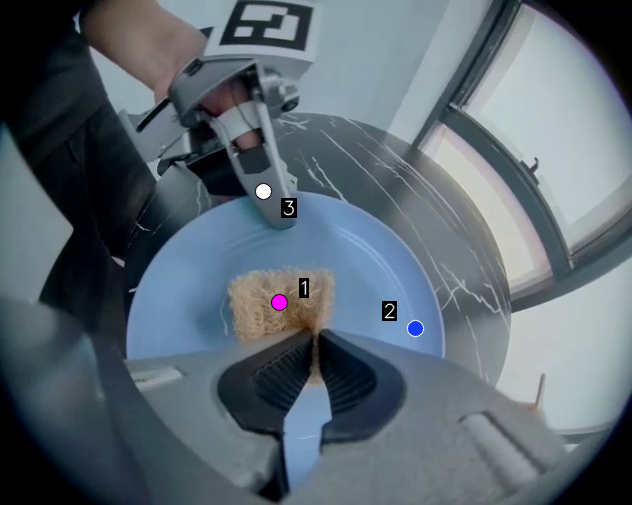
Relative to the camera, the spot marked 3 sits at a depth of 9.8 cm.
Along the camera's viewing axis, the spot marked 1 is 10.9 cm out.
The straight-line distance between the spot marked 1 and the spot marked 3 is 8.3 cm.
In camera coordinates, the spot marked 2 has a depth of 11.7 cm.
